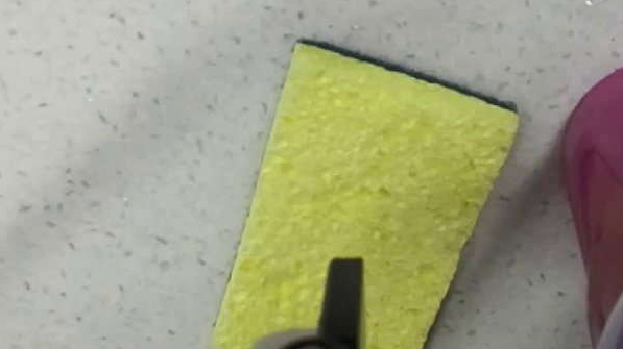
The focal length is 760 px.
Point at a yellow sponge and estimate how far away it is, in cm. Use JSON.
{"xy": [372, 188], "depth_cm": 23.3}
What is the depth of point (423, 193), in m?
0.233
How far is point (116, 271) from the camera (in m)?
0.266
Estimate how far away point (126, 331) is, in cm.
27.8
